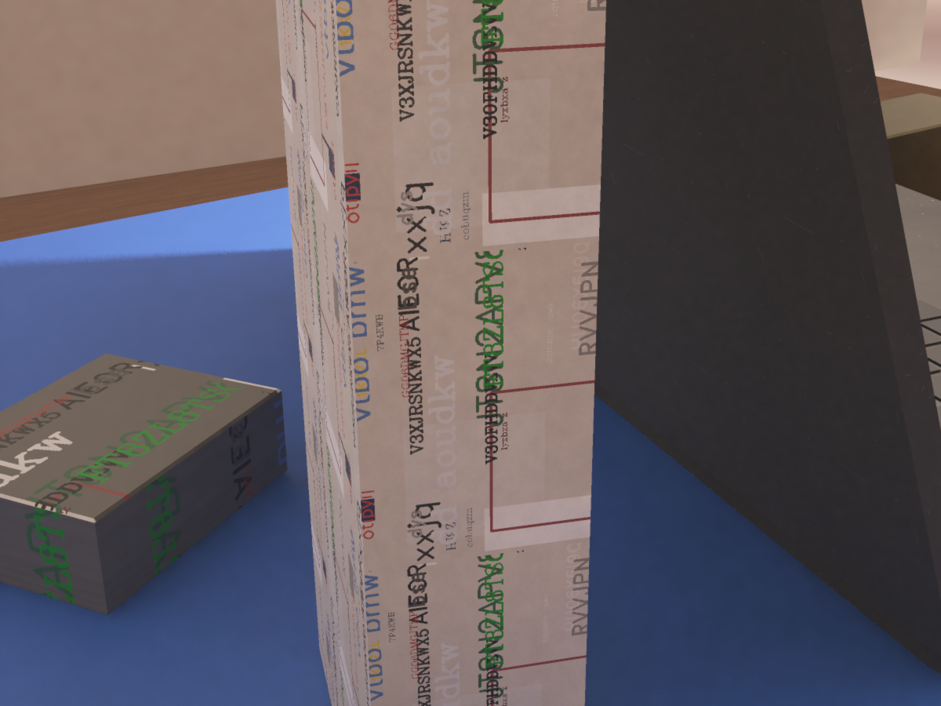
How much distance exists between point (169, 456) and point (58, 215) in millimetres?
3574

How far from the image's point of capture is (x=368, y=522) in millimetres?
205

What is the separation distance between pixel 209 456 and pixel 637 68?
161 mm

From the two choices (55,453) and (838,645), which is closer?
(838,645)

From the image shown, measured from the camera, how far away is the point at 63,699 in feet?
1.009

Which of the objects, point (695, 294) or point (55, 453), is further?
point (55, 453)

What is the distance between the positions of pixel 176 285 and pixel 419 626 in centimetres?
37.4

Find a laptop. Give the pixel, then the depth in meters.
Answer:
(776, 289), 0.290 meters

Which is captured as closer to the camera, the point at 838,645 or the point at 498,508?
the point at 498,508

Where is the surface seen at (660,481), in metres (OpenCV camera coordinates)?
(0.058, 0.039, 0.401)

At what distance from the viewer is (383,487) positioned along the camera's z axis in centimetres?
20.3

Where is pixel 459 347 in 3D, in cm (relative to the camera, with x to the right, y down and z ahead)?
(-0.2, -0.1, 19.7)

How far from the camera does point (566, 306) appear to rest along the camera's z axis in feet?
0.651

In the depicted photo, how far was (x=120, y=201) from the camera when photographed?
12.623ft

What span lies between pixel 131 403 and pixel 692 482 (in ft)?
0.558

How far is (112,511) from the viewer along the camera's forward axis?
0.332 metres

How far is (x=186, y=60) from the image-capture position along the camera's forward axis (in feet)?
13.224

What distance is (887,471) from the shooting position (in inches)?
11.22
